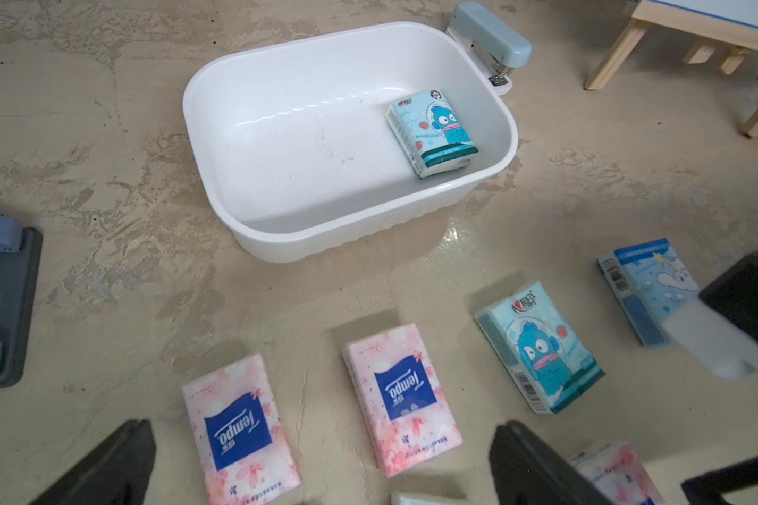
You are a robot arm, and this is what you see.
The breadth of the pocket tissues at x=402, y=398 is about 5.1 centimetres.
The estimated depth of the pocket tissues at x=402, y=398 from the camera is 22.0 centimetres.
